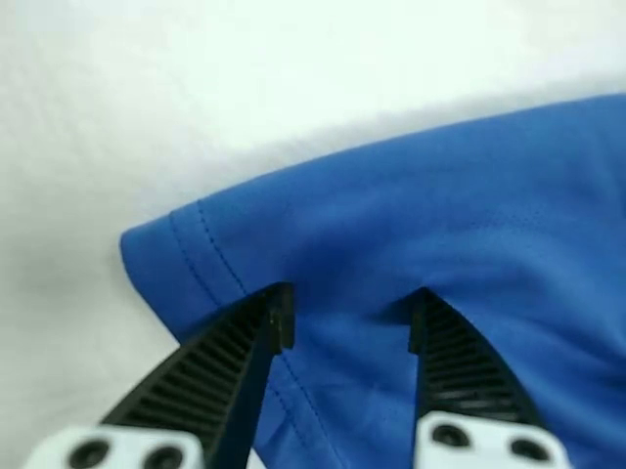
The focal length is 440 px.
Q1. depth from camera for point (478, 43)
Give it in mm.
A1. 122 mm

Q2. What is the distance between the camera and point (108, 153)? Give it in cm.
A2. 12.2 cm

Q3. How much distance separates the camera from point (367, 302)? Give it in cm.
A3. 13.1 cm

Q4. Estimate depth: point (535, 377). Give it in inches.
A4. 5.5 in

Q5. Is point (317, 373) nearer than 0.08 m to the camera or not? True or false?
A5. false

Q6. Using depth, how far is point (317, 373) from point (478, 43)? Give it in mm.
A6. 108 mm

